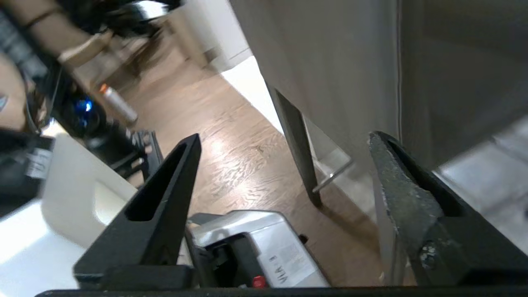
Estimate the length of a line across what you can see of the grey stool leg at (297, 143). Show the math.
Actual size ≈ 5.0 cm
Opposite edges: (289, 146), (307, 140)
Size in the image = √((307 − 289)² + (146 − 140)²) = 19 px
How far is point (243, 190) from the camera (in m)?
1.046
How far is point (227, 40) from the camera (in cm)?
158.0
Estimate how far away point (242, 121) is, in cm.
131.9
